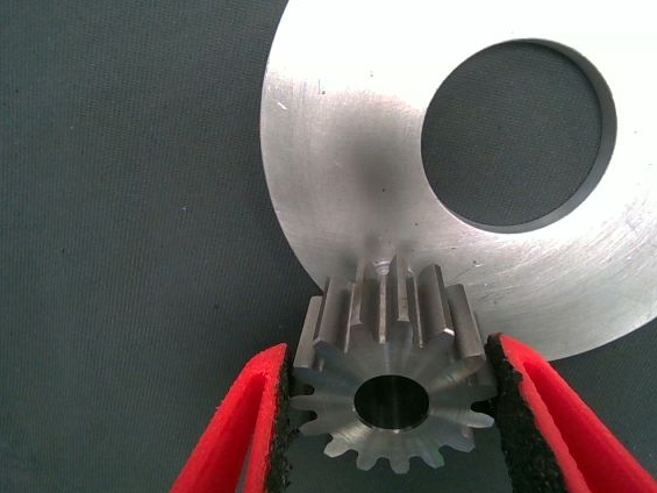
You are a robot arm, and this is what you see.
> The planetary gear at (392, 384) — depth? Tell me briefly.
Estimated at 3.7 inches.
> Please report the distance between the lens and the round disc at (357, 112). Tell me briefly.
I'd say 4.6 inches.
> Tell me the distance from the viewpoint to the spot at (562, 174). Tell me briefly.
Approximately 4.7 inches.
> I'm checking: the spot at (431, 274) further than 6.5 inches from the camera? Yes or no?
no
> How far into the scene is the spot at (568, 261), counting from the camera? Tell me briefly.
Looks like 4.9 inches.
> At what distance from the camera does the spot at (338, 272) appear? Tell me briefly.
5.2 inches, roughly.
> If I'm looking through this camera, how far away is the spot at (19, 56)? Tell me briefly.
The camera is 5.1 inches from the spot at (19, 56).
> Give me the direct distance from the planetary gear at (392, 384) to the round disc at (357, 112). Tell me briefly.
About 2.7 inches.
